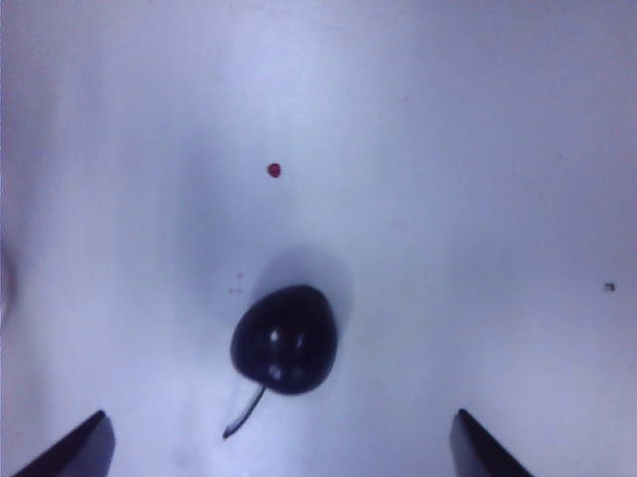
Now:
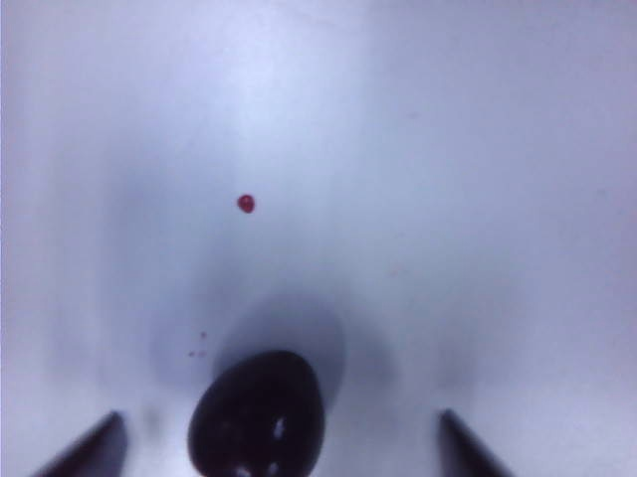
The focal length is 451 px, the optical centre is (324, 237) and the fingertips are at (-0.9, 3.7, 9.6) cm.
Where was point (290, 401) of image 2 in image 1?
[309, 322]
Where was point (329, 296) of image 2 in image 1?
[339, 254]
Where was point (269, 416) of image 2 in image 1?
[293, 332]
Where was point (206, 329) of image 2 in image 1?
[242, 271]
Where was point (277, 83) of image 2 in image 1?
[299, 77]
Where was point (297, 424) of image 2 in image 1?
[315, 339]
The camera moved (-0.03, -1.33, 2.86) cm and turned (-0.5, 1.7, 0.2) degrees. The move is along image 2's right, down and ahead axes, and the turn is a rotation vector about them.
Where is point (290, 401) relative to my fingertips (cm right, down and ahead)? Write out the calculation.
In image 1: (309, 322)
Lens distortion: small
Corrected for the turn = (309, 322) rotated by (0.5, -1.7, -0.2) degrees = (296, 318)
Shift in y = 318 - 401 = -83 px
Pixels from centre = 318 - 237 = 81 px
Depth = (focal length * move down - pixels from centre * move ahead) / shift = (451 * (-1.33) - 81 * 2.86) / (-83) = (-599.83 - 231.66) / (-83) = -831.49 / (-83) = 10.0 cm
Right of the camera = (x - centre x) * depth / focal length = (290 - 324) * 10.0 / 451 = -0.8 cm
Down from the camera = (y - centre y) * depth / focal length = (401 - 237) * 10.0 / 451 = 3.6 cm
From the fingertips = (right, down, depth) - fingertips = (-0.8, 3.6, 10.0) - (-0.9, 3.7, 9.6) = (0.1, -0.1, 0.4) cm
Would the fingertips close on that exact spot? yes
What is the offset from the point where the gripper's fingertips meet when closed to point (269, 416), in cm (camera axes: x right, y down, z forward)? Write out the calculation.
In image 1: (293, 332)
Lens distortion: small
Corrected for the turn = (293, 332) rotated by (0.5, -1.7, -0.2) degrees = (280, 328)
Shift in y = 328 - 416 = -88 px
Pixels from centre = 328 - 237 = 91 px
Depth = (focal length * move down - pixels from centre * move ahead) / shift = (451 * (-1.33) - 91 * 2.86) / (-88) = (-599.83 - 260.26) / (-88) = -860.09 / (-88) = 9.8 cm
Right of the camera = (x - centre x) * depth / focal length = (269 - 324) * 9.8 / 451 = -1.2 cm
Down from the camera = (y - centre y) * depth / focal length = (416 - 237) * 9.8 / 451 = 3.9 cm
From the fingertips = (right, down, depth) - fingertips = (-1.2, 3.9, 9.8) - (-0.9, 3.7, 9.6) = (-0.3, 0.2, 0.2) cm
Would the fingertips close on that exact spot? yes
